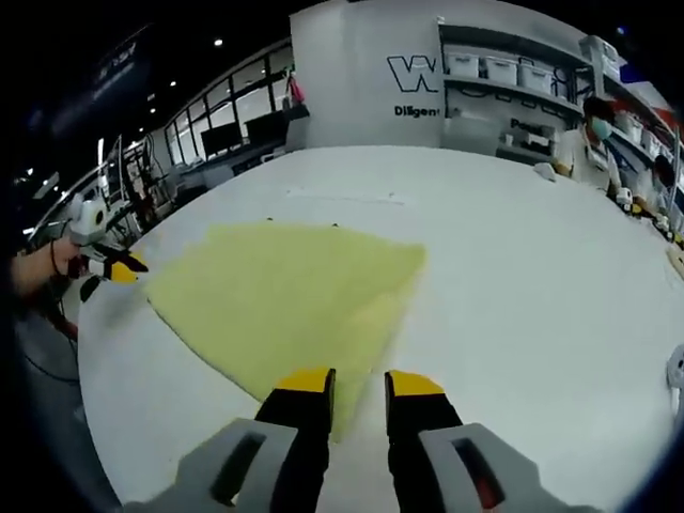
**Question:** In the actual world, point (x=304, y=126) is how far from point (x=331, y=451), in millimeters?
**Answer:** roughly 2371 mm

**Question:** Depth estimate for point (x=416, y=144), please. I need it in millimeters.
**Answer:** I'd estimate 2222 mm.

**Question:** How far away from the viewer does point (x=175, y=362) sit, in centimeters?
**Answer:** About 15.2 cm from the camera.

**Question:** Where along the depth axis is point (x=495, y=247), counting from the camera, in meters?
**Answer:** The depth is 0.241 m.

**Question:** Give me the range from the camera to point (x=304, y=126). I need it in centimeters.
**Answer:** Approximately 187.4 cm.

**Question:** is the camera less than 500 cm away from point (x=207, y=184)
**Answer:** Yes.

